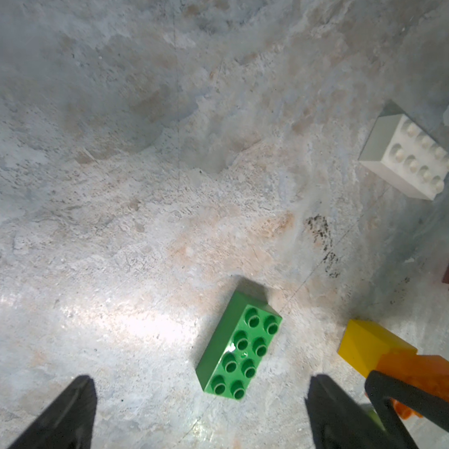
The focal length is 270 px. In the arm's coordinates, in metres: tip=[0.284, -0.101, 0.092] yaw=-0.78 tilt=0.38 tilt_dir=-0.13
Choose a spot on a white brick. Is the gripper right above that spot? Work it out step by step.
White brick: pixel (408, 156)
Spot straight below the gripper: (160, 283)
Gap right in the image ~ 0.169 m
Gap up in the image ~ 0.073 m
Image right, in the arm's axes = (cos(yaw), sin(yaw)) = (cos(-0.78), sin(-0.78)) = (0.711, -0.703)
Image up, in the arm's axes = (-sin(yaw), cos(yaw)) = (0.703, 0.711)
Move = gap right * image right + gap up * image up = 0.169 * (0.711, -0.703) + 0.073 * (0.703, 0.711) = (0.171, -0.067) m
Goal = tip + move = (0.284, -0.101) + (0.171, -0.067) = (0.455, -0.168) m
Distance to move = sqrt(0.171**2 + (-0.067)**2) = 0.184 m
Lined up (within 0.02 m)? 0.184 >= 0.02, so no
